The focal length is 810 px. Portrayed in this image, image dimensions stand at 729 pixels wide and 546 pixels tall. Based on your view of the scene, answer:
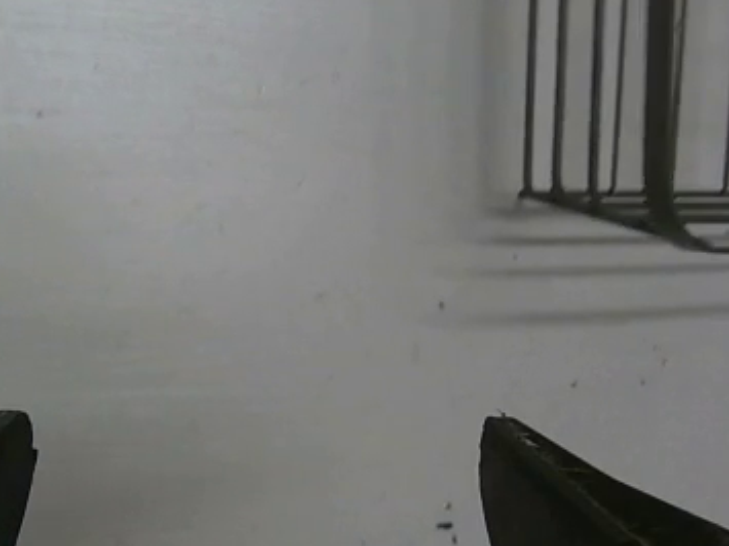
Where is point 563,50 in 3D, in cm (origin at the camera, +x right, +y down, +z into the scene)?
(8.3, -9.3, 35.9)

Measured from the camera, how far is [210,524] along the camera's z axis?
0.308 m

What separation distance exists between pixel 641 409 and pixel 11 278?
0.945 ft

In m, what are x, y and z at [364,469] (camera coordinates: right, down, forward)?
(0.000, 0.082, 0.334)

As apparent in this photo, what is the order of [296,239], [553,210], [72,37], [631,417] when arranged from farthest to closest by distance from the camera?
[631,417] > [553,210] > [296,239] > [72,37]

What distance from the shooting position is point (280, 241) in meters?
0.313

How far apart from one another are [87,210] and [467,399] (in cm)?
17.7

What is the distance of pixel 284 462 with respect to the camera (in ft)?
1.047

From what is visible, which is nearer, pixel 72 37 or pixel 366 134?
pixel 72 37

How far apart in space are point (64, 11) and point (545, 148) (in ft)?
0.660

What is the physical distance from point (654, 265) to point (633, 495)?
30.2 centimetres

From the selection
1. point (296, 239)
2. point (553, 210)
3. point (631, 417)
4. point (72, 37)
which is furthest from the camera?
point (631, 417)

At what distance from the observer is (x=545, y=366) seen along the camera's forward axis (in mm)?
367

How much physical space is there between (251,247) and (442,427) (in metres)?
0.116

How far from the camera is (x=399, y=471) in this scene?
1.120 ft

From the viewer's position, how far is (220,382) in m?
0.306

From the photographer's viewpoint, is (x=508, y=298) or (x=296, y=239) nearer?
(x=296, y=239)

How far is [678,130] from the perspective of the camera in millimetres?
387

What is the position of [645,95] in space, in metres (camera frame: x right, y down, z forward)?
(0.123, -0.078, 0.379)

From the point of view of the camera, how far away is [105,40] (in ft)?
0.922

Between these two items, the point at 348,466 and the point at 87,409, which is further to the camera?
the point at 348,466

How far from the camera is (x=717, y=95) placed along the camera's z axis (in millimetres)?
395

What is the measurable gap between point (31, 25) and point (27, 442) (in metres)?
0.179
